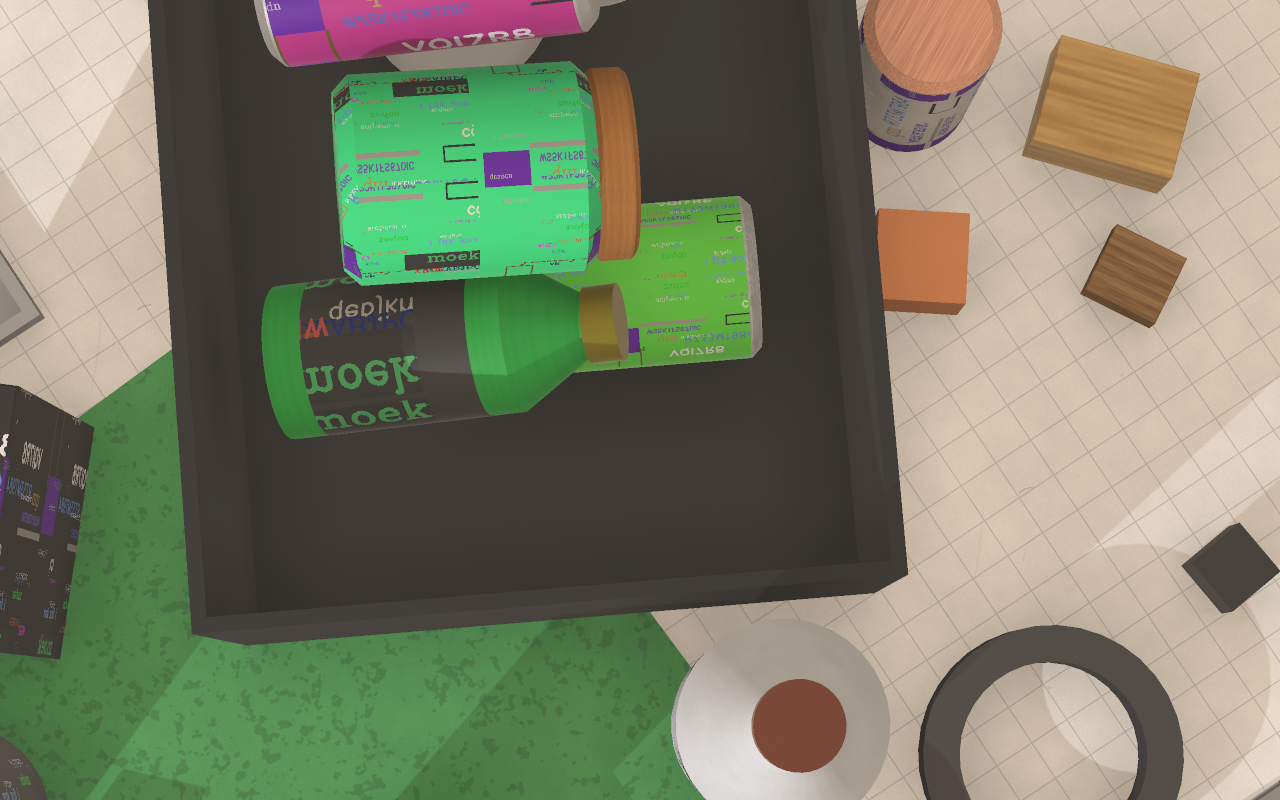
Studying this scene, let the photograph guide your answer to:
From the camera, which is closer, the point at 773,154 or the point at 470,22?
the point at 470,22

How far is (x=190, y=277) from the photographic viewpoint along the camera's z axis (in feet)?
4.00

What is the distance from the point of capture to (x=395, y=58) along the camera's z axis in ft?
4.43

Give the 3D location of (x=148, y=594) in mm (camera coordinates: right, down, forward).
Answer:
(-203, 80, 1356)

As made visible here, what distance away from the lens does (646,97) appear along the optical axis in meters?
1.37

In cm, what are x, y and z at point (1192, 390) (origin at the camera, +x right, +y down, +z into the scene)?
(23.0, -0.4, 136.6)

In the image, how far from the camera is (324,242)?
136.7 cm

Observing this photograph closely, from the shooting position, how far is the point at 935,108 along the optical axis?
4.184 feet

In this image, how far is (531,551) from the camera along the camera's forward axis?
4.445ft

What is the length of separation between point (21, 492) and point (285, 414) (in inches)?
4.14

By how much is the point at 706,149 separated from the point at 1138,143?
0.18 metres

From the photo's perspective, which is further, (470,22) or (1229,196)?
(1229,196)

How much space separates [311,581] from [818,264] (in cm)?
24.8

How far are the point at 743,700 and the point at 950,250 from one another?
284mm

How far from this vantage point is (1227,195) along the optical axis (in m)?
1.37

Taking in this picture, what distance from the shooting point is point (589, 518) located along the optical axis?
135.6 cm
